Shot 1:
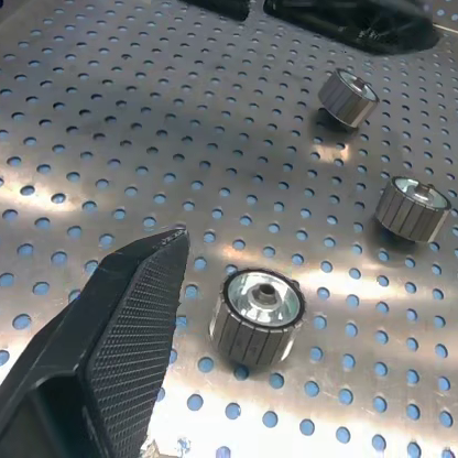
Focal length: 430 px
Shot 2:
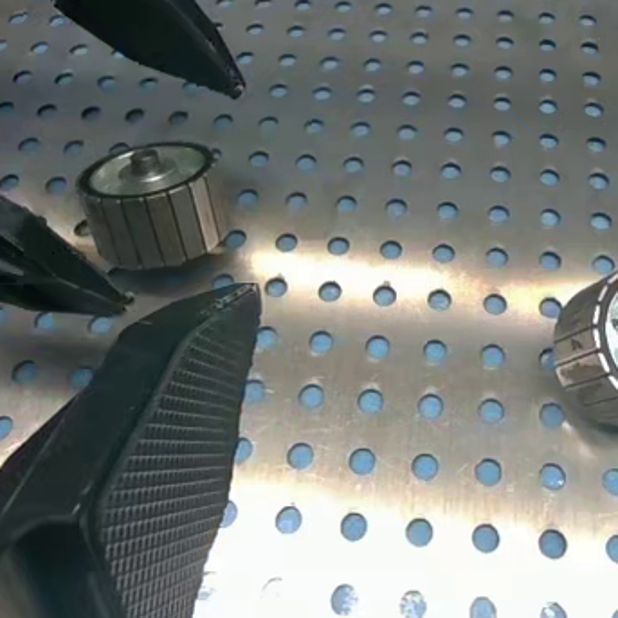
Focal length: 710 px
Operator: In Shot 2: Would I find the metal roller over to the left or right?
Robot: left
